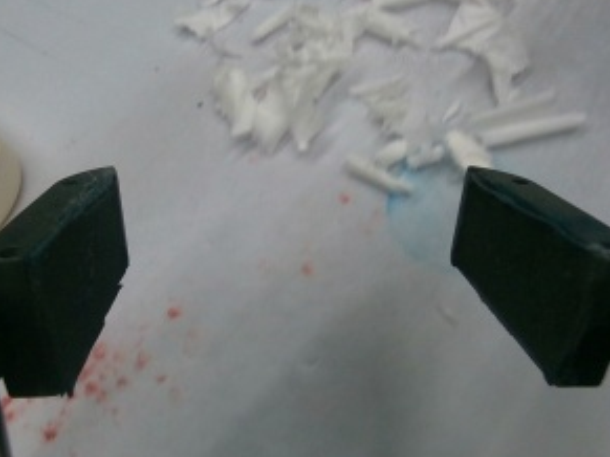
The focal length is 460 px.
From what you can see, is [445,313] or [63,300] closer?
[63,300]

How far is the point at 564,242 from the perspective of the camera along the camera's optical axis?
3.06 inches

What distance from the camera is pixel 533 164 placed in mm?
152

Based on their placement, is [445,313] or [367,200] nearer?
[445,313]

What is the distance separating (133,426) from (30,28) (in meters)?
0.255

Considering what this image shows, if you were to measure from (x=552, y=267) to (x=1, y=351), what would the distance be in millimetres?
92

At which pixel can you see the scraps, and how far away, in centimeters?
(386,103), 17.6 centimeters

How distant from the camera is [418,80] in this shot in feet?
0.589

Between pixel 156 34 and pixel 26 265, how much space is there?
201 mm

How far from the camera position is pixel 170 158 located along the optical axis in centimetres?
18.1

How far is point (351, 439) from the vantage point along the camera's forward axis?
0.386 feet

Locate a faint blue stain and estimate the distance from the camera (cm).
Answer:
(418, 212), 14.9 cm

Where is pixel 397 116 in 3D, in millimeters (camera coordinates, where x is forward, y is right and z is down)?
(172, 34, -42)

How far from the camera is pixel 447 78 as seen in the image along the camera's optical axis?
178 mm

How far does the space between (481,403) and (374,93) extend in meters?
0.116

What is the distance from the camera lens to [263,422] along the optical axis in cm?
12.3

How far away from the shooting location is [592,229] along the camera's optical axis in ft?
0.259

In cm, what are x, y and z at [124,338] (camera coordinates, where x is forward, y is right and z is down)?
(14.2, -5.8, 3.6)
